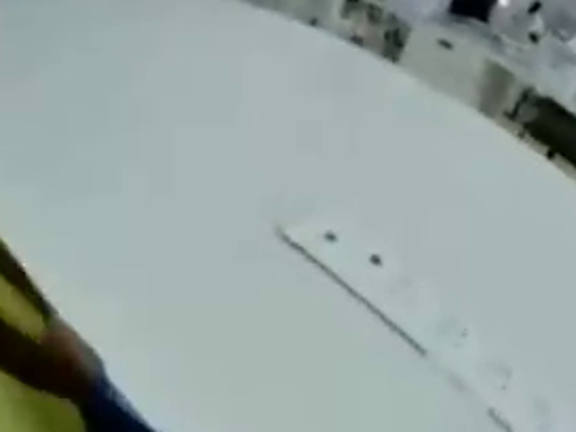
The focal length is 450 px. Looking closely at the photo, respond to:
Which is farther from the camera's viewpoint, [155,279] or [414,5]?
[414,5]

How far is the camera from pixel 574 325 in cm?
33.0

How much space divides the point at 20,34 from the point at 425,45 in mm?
1872

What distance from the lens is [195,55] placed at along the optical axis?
574mm

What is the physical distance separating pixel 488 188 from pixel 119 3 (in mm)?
754

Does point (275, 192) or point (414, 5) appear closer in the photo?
point (275, 192)

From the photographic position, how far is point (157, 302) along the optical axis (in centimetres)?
22.7

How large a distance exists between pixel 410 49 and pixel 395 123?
1.715 metres

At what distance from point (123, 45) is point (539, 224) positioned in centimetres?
57.0

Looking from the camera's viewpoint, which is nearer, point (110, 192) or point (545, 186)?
point (110, 192)

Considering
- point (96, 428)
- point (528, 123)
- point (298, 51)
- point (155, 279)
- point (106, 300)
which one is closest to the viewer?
point (96, 428)

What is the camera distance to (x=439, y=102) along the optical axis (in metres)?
0.723

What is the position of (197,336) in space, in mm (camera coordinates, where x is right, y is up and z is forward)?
(-45, -60, 217)

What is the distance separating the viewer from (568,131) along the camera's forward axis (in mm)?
2518

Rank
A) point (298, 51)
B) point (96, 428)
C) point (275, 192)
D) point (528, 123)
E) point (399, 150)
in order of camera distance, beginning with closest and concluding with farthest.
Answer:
point (96, 428) < point (275, 192) < point (399, 150) < point (298, 51) < point (528, 123)

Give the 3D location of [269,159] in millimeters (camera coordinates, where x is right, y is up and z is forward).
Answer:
(-15, 49, 383)

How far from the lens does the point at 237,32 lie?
729 millimetres

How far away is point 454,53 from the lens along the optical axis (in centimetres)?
193.9

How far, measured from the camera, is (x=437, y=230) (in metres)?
0.370

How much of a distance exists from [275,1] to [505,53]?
1336mm

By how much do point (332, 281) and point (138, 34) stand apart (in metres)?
0.526

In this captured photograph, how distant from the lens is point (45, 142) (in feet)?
1.068

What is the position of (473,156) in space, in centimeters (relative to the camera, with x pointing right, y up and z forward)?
(24.4, 8.5, 55.3)
